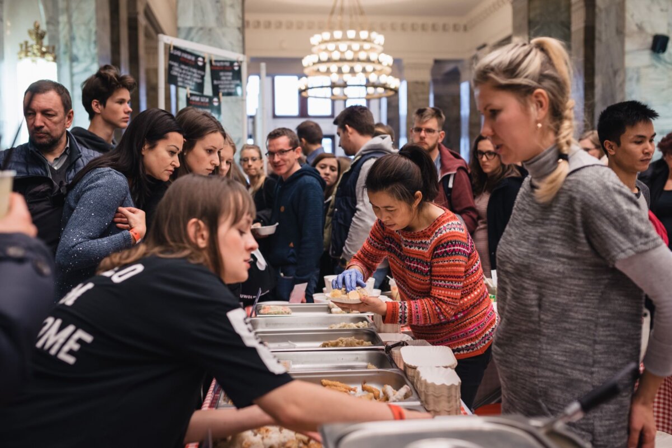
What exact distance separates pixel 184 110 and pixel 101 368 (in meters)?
1.95

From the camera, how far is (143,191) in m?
2.53

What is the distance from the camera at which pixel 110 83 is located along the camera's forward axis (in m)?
3.55

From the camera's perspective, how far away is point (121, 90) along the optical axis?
142 inches

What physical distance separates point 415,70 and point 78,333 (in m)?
14.1

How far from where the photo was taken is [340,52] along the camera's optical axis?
9703 mm

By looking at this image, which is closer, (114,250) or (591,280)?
(591,280)

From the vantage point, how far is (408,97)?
14.5m

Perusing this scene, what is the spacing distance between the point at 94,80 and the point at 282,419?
297 cm

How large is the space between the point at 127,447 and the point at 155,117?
1.58m

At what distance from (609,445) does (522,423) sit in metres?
0.43

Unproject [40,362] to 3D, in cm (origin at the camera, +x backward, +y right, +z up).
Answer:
(-118, -58, -27)

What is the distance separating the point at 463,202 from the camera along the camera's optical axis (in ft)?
14.1

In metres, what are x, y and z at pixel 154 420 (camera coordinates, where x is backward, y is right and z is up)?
(-1.23, -0.37, -0.40)

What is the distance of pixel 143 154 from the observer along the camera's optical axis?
2.49 metres

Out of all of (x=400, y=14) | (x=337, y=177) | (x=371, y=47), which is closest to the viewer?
(x=337, y=177)

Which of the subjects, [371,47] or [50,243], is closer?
[50,243]

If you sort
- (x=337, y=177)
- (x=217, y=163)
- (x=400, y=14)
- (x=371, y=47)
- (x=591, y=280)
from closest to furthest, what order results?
(x=591, y=280), (x=217, y=163), (x=337, y=177), (x=371, y=47), (x=400, y=14)

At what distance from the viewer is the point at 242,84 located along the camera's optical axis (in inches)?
253

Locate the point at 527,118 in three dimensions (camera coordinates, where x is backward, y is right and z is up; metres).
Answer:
(-1.35, 0.43, 0.23)

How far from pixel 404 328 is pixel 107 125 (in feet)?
7.14

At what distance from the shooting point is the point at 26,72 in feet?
15.3

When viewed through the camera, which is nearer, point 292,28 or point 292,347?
point 292,347
